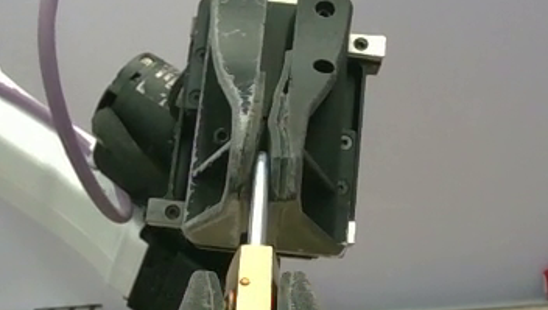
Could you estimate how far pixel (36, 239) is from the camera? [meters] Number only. 0.875
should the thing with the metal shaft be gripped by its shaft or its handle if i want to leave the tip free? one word Handle
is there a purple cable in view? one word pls Yes
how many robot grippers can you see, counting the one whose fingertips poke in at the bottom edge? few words Two grippers
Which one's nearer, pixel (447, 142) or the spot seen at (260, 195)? spot seen at (260, 195)
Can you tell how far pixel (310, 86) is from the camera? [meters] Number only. 0.230
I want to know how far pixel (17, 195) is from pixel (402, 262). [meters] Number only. 0.568
